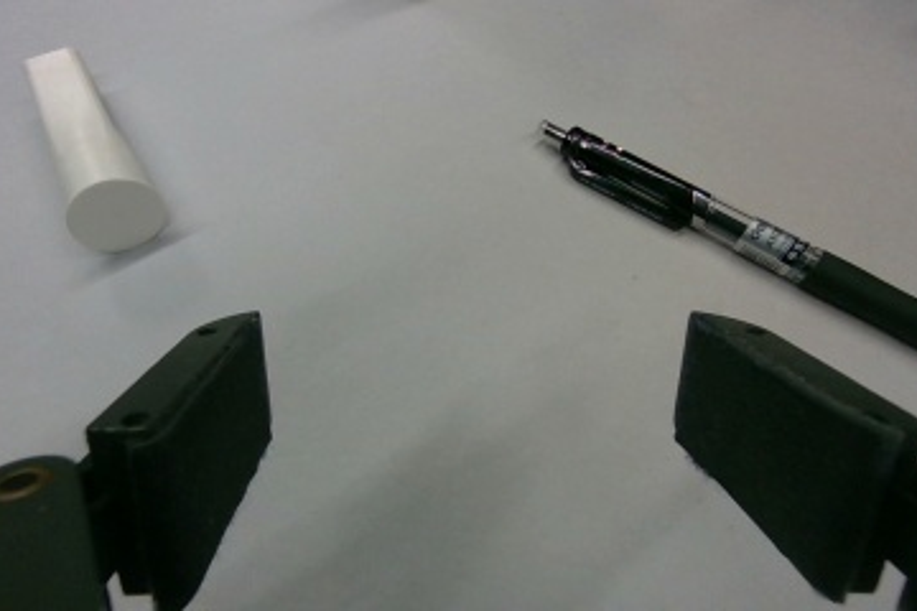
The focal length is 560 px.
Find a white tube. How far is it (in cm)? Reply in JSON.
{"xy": [118, 215], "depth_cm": 16.6}
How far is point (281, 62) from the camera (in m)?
0.232
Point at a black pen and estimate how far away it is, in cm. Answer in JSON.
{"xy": [607, 169], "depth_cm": 18.4}
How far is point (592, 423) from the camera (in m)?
0.143
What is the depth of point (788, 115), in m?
0.212
